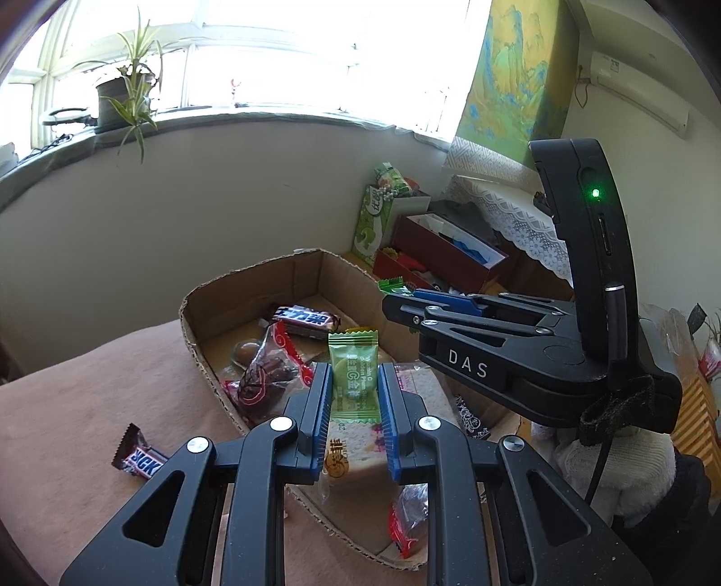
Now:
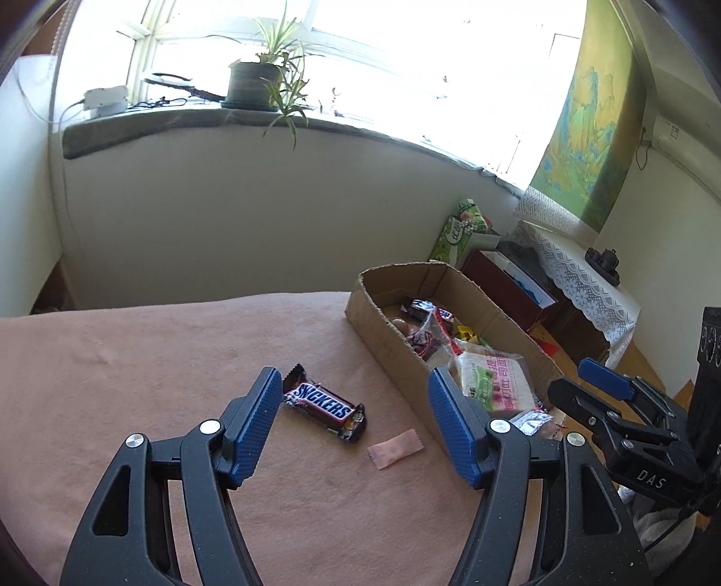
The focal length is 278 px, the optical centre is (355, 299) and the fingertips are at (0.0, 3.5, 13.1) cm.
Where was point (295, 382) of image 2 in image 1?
[133, 444]
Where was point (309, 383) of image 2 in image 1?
[140, 447]
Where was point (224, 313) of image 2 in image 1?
[85, 368]
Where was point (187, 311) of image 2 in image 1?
[60, 372]
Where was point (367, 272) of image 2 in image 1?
[194, 292]
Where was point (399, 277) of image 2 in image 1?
[251, 284]
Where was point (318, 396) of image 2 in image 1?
[147, 463]
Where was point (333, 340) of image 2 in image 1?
[179, 382]
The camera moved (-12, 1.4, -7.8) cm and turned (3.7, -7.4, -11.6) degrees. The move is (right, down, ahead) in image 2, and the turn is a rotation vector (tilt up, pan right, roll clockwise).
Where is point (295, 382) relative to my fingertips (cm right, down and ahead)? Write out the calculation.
Same point in image 1: (133, 444)
Lens distortion: too large to triangulate
Estimated depth ≈ 23.8 cm
Right of the camera ≈ -5.3 cm
Down from the camera ≈ 7.4 cm
From the fingertips = (right, down, depth) - fingertips = (-5.3, 7.4, 23.8) - (0.0, 3.5, 13.1) = (-5.3, 3.9, 10.7) cm
If I closed now, would that point be between the fingertips? no
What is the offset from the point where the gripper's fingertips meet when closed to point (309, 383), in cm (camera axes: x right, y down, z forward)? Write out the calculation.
Same point in image 1: (140, 447)
Lens distortion: too large to triangulate
Estimated depth ≈ 23.0 cm
Right of the camera ≈ -3.9 cm
Down from the camera ≈ 7.3 cm
From the fingertips = (right, down, depth) - fingertips = (-3.9, 7.3, 23.0) - (0.0, 3.5, 13.1) = (-3.9, 3.8, 9.9) cm
If I closed now, would that point be between the fingertips? no
